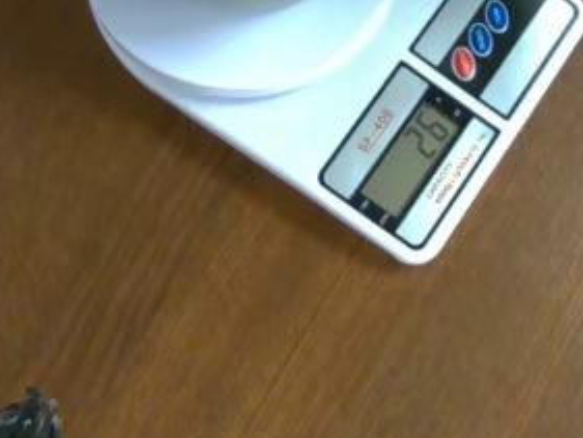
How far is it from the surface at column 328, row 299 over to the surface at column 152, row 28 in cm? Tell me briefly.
Looks like 14.0 cm.
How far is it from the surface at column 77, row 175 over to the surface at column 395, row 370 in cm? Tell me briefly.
Looks like 17.2 cm.
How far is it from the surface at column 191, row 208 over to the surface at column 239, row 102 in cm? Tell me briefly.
Looks like 5.5 cm.
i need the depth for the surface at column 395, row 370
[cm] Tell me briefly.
Roughly 29.7 cm from the viewpoint.
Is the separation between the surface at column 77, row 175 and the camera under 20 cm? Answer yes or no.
no
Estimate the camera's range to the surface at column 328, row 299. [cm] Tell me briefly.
30.6 cm, roughly.
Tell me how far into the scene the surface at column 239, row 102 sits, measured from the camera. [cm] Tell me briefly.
Estimated at 30.1 cm.
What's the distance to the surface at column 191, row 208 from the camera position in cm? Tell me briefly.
The depth is 32.1 cm.
